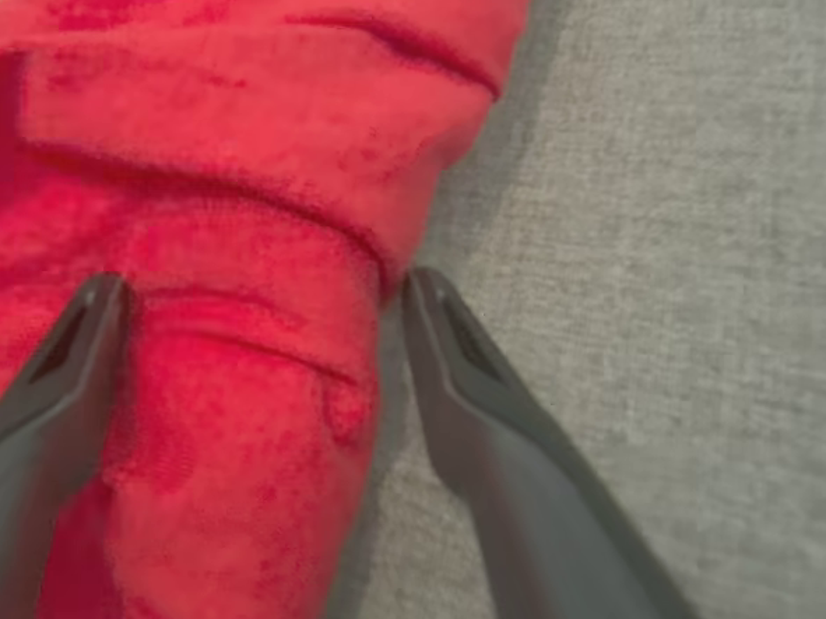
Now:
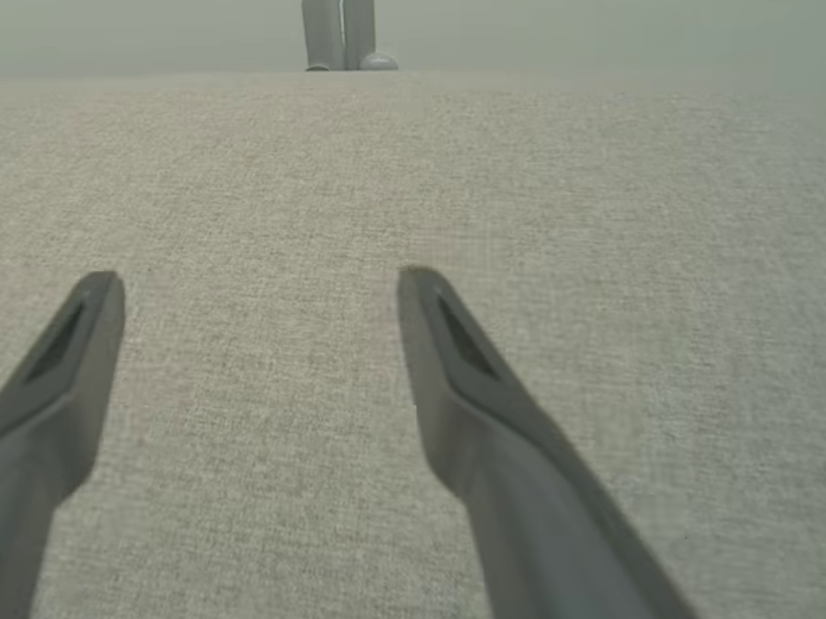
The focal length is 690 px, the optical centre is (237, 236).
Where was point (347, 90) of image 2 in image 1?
out of view
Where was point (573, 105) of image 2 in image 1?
out of view
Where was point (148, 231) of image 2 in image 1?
out of view
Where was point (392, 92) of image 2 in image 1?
out of view
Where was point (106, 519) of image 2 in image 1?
out of view
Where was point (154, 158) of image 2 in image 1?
out of view
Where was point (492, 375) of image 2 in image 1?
on the gripper
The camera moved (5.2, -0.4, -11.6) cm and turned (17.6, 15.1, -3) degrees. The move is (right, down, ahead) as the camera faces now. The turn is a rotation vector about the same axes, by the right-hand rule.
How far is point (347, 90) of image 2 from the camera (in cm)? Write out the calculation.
Match in image 1: out of view, so can't triangulate
Estimated depth ≈ 38.7 cm
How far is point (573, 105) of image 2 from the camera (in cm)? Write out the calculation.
Match in image 1: out of view, so can't triangulate
Estimated depth ≈ 33.3 cm
